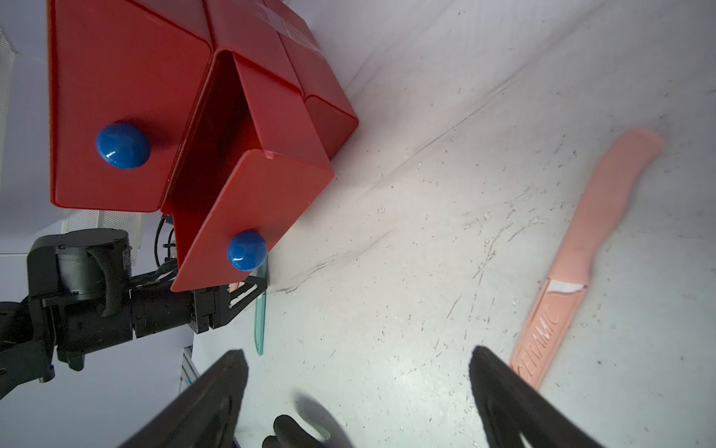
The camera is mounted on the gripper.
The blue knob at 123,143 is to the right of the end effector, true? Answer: no
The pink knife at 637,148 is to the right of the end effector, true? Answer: yes
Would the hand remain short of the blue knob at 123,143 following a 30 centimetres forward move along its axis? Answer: no
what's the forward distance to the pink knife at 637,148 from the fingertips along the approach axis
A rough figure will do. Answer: Approx. 3 inches.
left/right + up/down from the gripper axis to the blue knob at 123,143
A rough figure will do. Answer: 7 inches to the left, 2 inches up.
